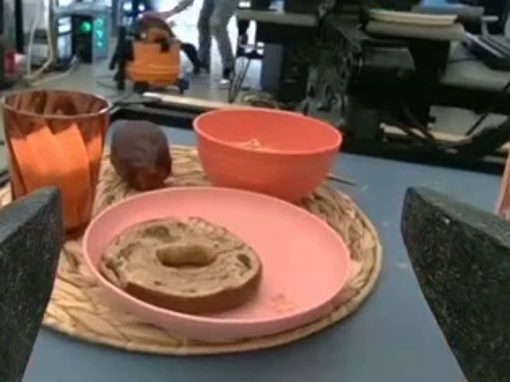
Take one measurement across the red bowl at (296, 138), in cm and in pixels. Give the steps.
Real size ≈ 13.1 cm
Opposite edges: (197, 137), (332, 165)
Size in the image = √((332 - 197)² + (165 - 137)²) = 138 px
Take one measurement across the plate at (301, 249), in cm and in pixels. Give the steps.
Real size ≈ 19.1 cm
Opposite edges: (88, 264), (350, 264)
Size in the image = 350 - 88 = 262 px
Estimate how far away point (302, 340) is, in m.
0.362
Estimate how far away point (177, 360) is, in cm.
33.6
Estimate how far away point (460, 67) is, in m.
1.057
